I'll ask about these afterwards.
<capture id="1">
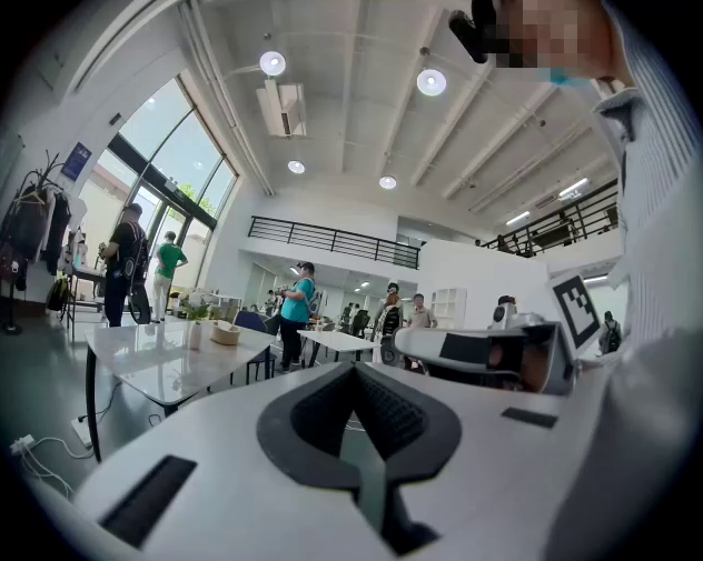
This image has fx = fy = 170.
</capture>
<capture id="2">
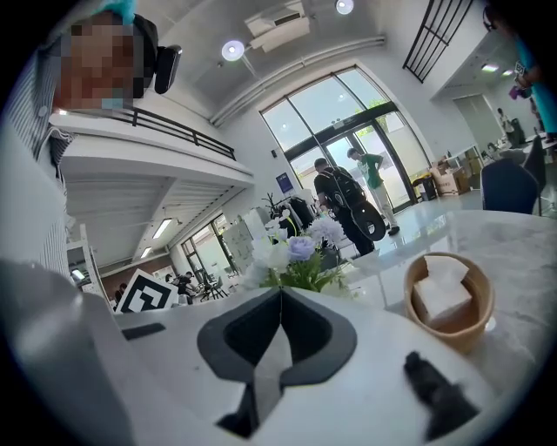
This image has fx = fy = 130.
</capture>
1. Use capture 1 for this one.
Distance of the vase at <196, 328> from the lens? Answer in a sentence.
Along the camera's viewing axis, the vase at <196, 328> is 62 centimetres out.
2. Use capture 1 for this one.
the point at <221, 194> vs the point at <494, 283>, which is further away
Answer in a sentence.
Of the point at <221, 194> and the point at <494, 283>, the more distant from the viewpoint is the point at <221, 194>.
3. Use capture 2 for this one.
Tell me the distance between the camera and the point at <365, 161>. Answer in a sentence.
The point at <365, 161> sits 215 centimetres from the camera.
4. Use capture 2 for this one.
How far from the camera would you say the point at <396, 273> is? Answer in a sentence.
The range from the camera to the point at <396, 273> is 34 centimetres.
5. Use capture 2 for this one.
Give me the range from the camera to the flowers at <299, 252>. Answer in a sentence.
The flowers at <299, 252> lie at roughly 17 centimetres from the camera.
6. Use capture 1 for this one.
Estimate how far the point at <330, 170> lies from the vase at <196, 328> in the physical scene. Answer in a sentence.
The vector from the vase at <196, 328> to the point at <330, 170> has a length of 678 centimetres.
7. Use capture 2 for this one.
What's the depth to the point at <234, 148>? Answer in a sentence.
From where the picture was taken, the point at <234, 148> is about 347 centimetres away.
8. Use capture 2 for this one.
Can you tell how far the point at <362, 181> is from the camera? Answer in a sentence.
The point at <362, 181> lies at roughly 288 centimetres from the camera.
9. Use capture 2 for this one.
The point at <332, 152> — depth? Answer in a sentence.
The point at <332, 152> lies at roughly 301 centimetres from the camera.
